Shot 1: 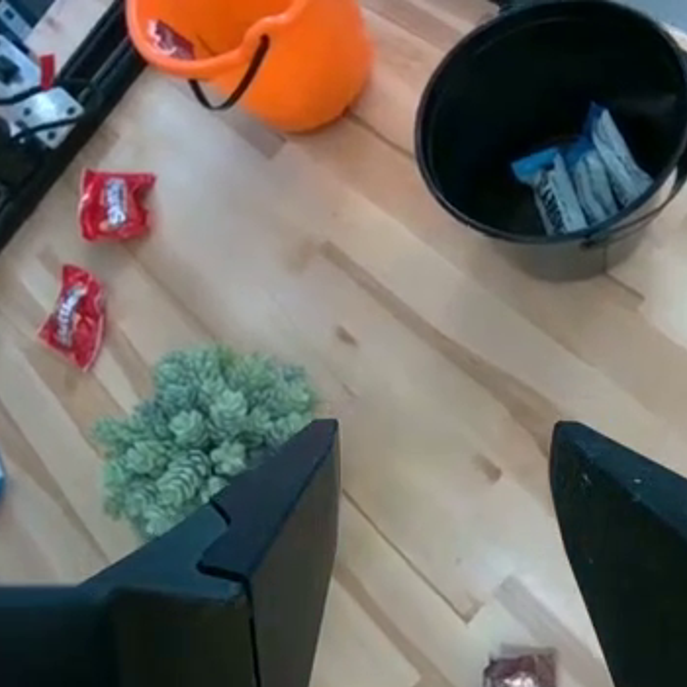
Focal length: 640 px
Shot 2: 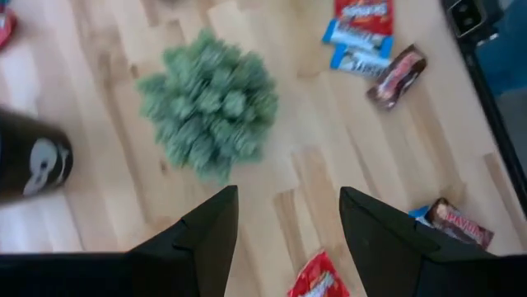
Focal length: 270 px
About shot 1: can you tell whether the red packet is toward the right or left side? left
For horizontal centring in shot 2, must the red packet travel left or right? left
